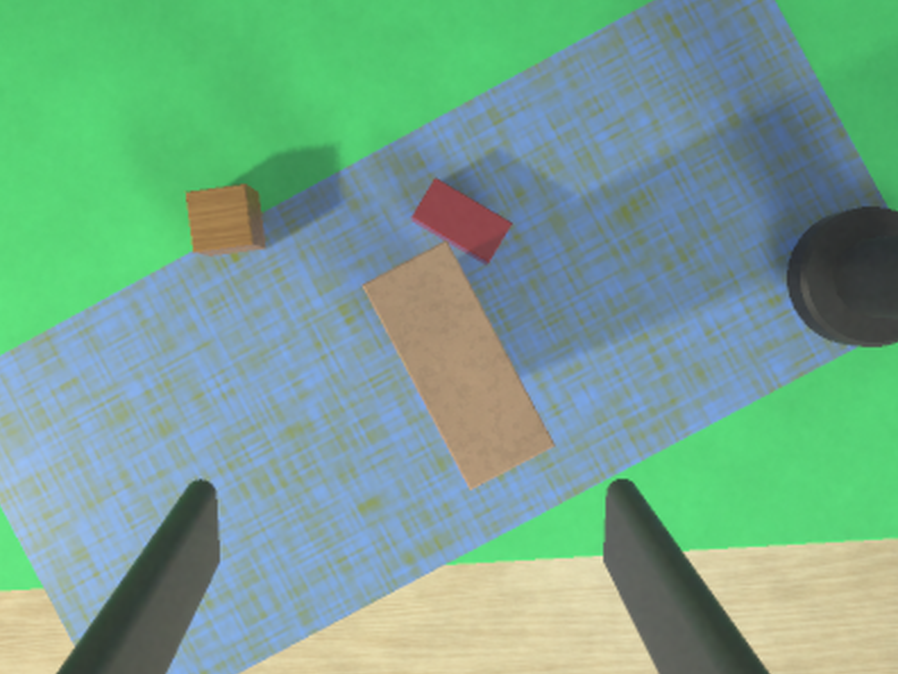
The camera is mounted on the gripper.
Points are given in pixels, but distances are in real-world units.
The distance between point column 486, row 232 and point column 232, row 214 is 0.160 m.
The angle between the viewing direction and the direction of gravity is 3 degrees.
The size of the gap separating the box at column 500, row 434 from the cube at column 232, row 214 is 0.089 m.
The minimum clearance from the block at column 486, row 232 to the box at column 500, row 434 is 0.018 m.
